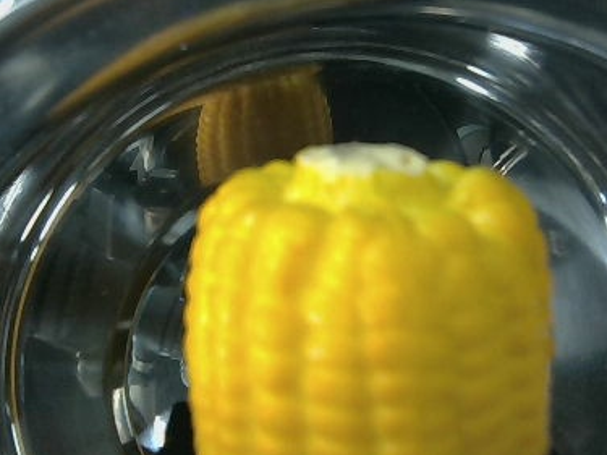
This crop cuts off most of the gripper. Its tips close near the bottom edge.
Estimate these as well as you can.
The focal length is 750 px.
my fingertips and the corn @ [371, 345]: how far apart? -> 6.7 cm
